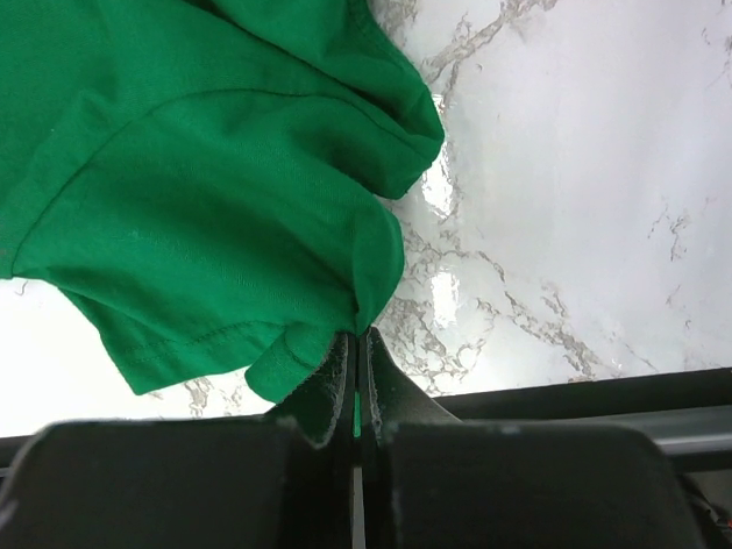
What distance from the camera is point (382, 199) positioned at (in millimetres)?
176

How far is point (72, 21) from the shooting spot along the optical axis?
0.15m

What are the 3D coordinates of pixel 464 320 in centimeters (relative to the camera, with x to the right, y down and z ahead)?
(4.3, 2.0, 19.7)

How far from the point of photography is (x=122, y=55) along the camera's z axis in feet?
0.50

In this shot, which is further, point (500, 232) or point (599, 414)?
point (599, 414)

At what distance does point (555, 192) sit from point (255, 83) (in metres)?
0.12

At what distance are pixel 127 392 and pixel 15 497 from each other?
0.680 feet

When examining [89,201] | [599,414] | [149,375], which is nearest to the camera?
[89,201]

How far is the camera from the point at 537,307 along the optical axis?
0.19 m

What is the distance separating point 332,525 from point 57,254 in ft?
0.55

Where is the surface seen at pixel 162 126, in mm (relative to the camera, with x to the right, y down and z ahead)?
(-73, -53, 161)

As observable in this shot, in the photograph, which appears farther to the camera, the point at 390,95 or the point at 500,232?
the point at 500,232

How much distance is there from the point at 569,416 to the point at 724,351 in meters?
0.07

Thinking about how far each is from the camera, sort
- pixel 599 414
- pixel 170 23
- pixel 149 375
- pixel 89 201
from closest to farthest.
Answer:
pixel 170 23
pixel 89 201
pixel 149 375
pixel 599 414

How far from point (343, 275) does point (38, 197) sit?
121 millimetres

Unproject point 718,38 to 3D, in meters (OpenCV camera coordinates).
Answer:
(0.120, -0.080, 0.153)

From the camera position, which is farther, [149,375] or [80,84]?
[149,375]

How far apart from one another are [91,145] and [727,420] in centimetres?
30.4

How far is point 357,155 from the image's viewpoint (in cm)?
16.1

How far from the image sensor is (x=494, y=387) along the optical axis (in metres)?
0.21

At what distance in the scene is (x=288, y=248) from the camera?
0.545 ft

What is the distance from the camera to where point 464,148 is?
0.17 metres

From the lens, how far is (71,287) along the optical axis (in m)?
0.18
